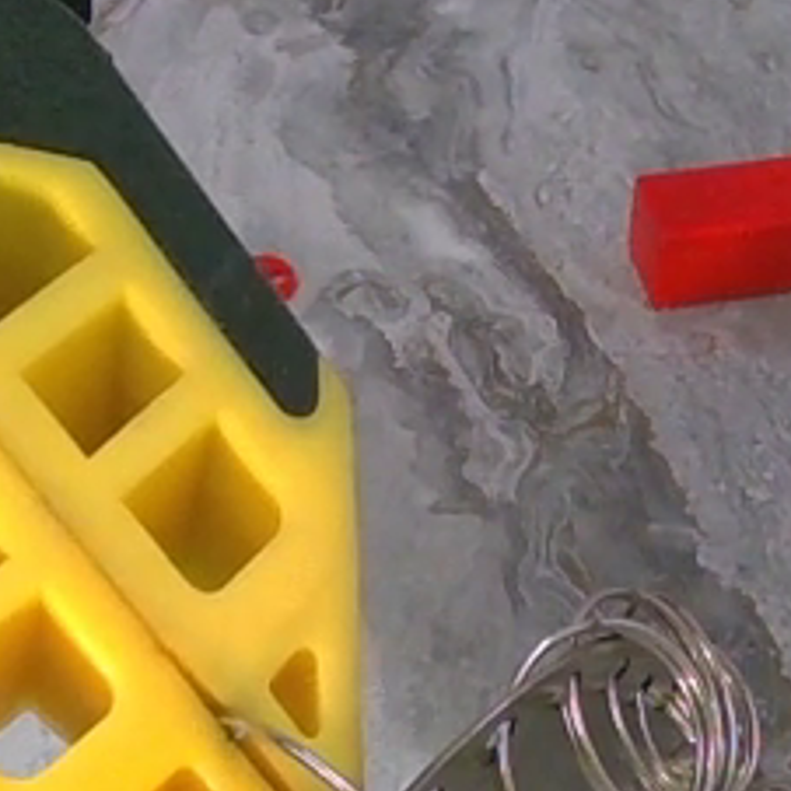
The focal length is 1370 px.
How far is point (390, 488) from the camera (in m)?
0.375
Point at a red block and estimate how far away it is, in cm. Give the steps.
Position in the image: (743, 229)
Edges: (735, 162), (753, 291)
Size in pixels = sqrt((753 - 735)^2 + (291 - 162)^2) = 130 px
Real size ≈ 3.8 cm
Depth = focal length * real size / size in pixels = 1370 * 3.8 / 130 = 40.0 cm
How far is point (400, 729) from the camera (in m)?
0.326
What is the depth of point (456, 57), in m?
0.508
